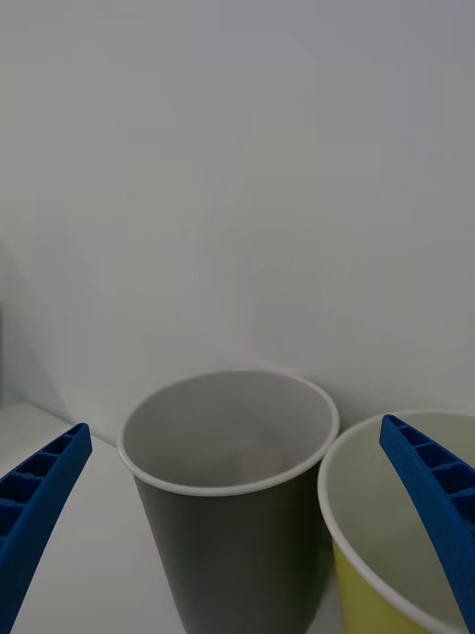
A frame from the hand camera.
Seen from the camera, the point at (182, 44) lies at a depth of 0.400 meters.
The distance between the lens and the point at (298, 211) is 0.383 meters.
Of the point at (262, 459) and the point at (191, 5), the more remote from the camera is the point at (262, 459).
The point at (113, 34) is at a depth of 0.446 meters.
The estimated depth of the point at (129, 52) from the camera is 0.441 meters.
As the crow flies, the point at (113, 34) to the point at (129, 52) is 0.032 meters.
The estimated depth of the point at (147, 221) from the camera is 0.505 meters.
